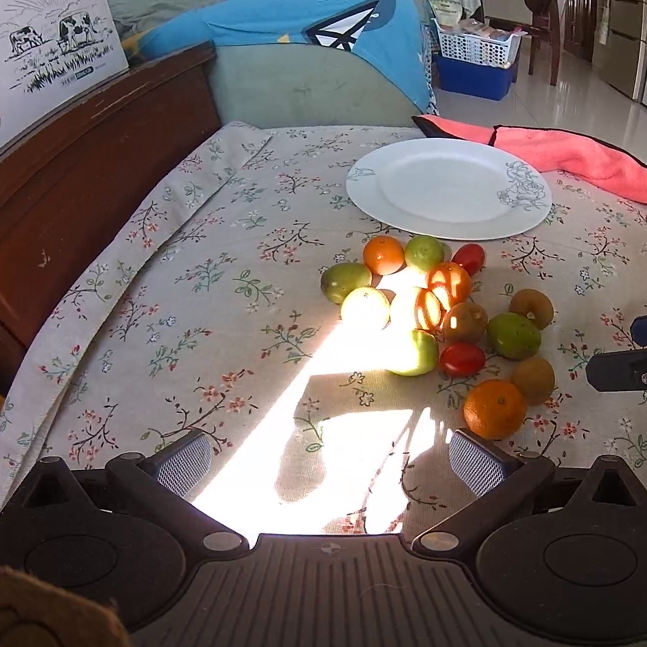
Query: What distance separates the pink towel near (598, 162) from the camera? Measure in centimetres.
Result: 32.1 cm
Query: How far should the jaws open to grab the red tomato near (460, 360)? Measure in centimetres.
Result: 2.0 cm
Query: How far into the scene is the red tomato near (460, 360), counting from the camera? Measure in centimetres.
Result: 20.7 cm
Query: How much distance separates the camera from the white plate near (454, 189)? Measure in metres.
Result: 0.332 m
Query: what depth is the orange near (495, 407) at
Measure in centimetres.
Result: 17.5 cm
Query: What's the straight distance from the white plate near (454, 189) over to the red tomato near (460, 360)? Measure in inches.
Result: 8.3 in
